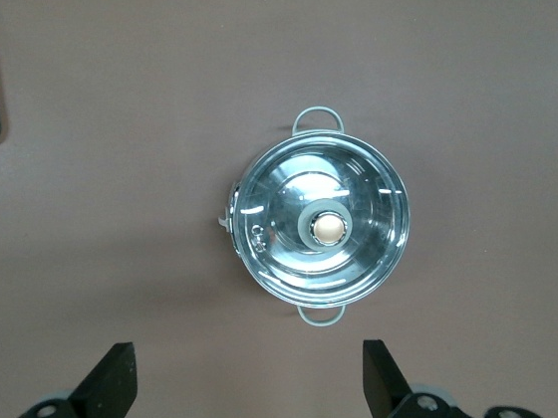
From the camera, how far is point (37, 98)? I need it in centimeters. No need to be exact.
61 cm

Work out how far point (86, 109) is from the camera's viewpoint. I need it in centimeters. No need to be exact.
62 cm

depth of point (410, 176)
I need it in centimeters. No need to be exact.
65 cm

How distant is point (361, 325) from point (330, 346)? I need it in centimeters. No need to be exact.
7 cm

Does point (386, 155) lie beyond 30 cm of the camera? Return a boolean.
true

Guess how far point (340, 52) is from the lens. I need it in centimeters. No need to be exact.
62 cm

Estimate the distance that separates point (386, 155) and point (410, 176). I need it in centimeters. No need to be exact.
5 cm

